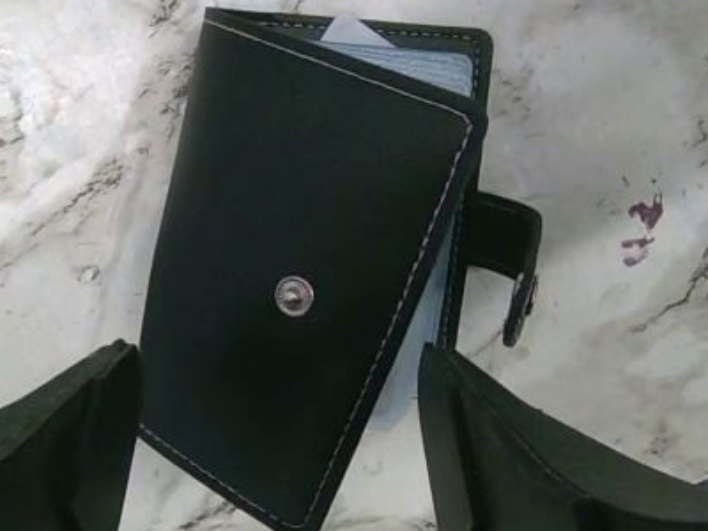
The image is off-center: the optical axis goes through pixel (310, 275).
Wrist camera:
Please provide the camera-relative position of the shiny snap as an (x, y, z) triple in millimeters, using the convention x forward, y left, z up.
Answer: 153, 3, -4
